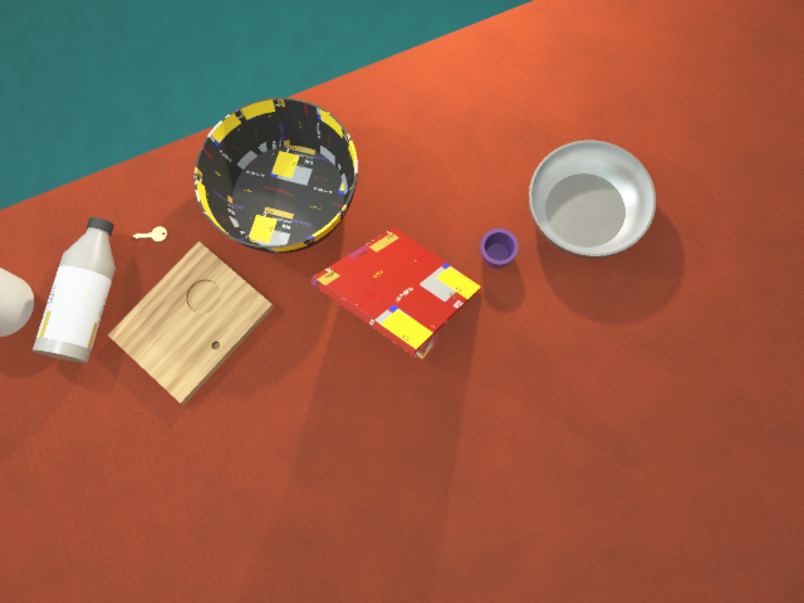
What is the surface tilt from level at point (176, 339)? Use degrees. 0
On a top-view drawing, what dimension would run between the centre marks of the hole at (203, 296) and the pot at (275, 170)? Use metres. 0.165
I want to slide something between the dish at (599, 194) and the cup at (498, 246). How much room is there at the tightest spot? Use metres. 0.028
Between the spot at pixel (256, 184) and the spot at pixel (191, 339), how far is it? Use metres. 0.216
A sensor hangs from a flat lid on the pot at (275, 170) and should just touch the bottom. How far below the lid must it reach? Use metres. 0.077
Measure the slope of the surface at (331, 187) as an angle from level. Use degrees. 0
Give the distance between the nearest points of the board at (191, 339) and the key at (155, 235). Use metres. 0.042
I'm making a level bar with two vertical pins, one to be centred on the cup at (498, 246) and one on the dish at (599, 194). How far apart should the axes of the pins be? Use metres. 0.125
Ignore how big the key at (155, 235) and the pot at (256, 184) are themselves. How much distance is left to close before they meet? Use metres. 0.081
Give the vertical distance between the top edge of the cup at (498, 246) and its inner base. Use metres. 0.029
